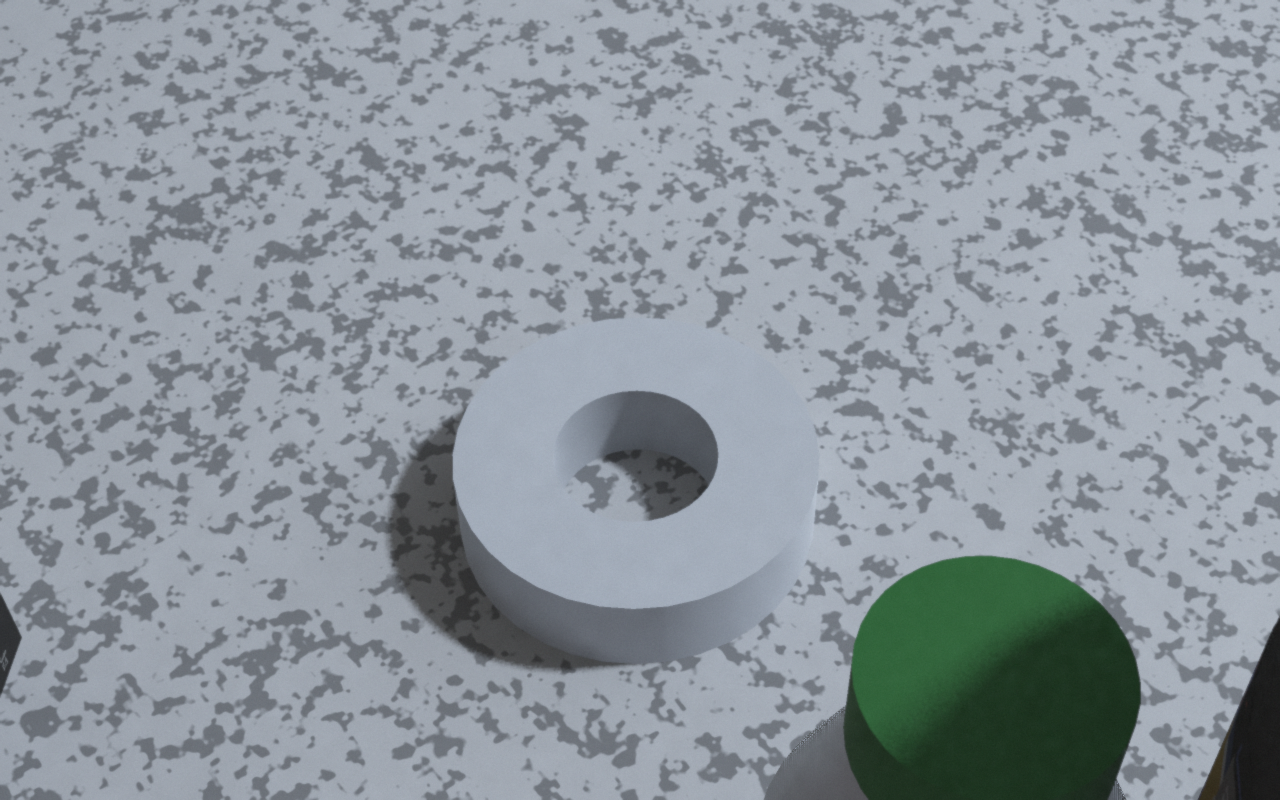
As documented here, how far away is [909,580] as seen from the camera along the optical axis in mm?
211

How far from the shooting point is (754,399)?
15.18 inches

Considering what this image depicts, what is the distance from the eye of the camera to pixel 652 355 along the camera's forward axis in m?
0.393

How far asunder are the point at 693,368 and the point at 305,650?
0.094 meters

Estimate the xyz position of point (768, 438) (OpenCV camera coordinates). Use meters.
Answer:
(0.025, 0.007, 0.379)

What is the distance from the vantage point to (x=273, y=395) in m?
0.413

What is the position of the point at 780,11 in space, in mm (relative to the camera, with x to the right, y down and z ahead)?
(35, -98, 490)

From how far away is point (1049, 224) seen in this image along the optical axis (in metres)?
0.441

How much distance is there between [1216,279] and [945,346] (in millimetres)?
64

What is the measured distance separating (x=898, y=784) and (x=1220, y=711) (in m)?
0.181

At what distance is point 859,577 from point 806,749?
148mm

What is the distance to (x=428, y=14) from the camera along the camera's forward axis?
1.610 ft

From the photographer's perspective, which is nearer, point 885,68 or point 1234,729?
point 1234,729

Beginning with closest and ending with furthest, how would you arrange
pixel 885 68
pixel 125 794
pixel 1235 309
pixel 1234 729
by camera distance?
pixel 1234 729 < pixel 125 794 < pixel 1235 309 < pixel 885 68

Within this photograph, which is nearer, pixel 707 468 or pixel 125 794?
pixel 125 794

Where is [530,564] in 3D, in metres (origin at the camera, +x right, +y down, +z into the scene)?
(-0.020, 0.030, 0.361)

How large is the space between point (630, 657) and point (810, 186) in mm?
134

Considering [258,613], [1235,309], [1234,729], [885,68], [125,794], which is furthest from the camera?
[885,68]

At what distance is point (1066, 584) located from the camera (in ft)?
0.691

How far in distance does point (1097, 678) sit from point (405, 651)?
0.193 meters

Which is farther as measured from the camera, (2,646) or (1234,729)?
(2,646)

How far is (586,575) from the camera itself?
36.0 cm

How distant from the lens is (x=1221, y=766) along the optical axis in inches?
7.98
